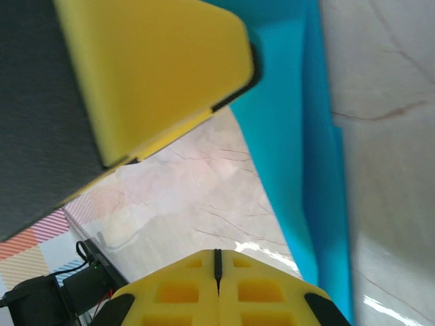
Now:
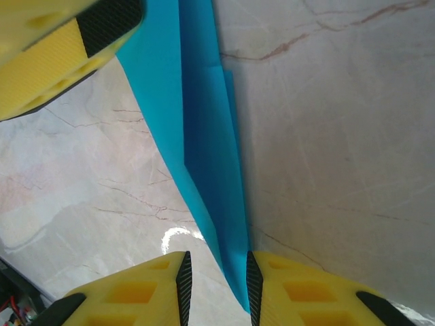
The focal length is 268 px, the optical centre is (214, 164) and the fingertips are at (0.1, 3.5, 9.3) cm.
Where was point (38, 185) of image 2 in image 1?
[145, 201]
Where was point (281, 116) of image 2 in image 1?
[391, 170]
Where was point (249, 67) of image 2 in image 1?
[359, 125]
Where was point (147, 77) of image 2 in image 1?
[258, 128]
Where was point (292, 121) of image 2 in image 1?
[404, 176]
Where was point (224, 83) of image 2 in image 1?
[334, 137]
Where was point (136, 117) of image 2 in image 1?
[242, 157]
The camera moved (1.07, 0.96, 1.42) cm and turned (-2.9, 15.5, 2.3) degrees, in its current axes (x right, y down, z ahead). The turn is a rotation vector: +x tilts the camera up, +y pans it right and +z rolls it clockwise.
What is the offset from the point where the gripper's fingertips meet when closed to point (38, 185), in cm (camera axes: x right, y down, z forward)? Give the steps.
Same point in image 1: (145, 201)
Lens distortion: small, but the point shifts too little to triangulate reliably
Estimated depth ~ 19.3 cm
Right of the camera = (x - centre x) * depth / focal length = (38 - 214) * 19.3 / 268 = -12.7 cm
Down from the camera = (y - centre y) * depth / focal length = (185 - 164) * 19.3 / 268 = 1.5 cm
Offset = (right, down, depth) - fingertips = (-12.7, 1.5, 19.3) - (0.1, 3.5, 9.3) = (-12.8, -2.0, 10.0) cm
Between the fingers? no
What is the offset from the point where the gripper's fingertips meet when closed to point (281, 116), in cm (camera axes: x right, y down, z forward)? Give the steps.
Same point in image 1: (391, 170)
Lens distortion: small
Without the rotation = (391, 170) rotated by (2.9, -15.5, -2.3) degrees = (301, 152)
Parallax in y = 152 - 116 = 36 px
Pixels from centre = 152 - 164 = -12 px
Depth = (focal length * move down - pixels from centre * move ahead) / parallax = (268 * 0.96 - (-12) * 1.42) / 36 = (257.28 - (-17.04)) / 36 = 274.32 / 36 = 7.6 cm
Right of the camera = (x - centre x) * depth / focal length = (281 - 214) * 7.6 / 268 = 1.9 cm
Down from the camera = (y - centre y) * depth / focal length = (116 - 164) * 7.6 / 268 = -1.4 cm
Offset = (right, down, depth) - fingertips = (1.9, -1.4, 7.6) - (0.1, 3.5, 9.3) = (1.8, -4.9, -1.7) cm
Between the fingers? no
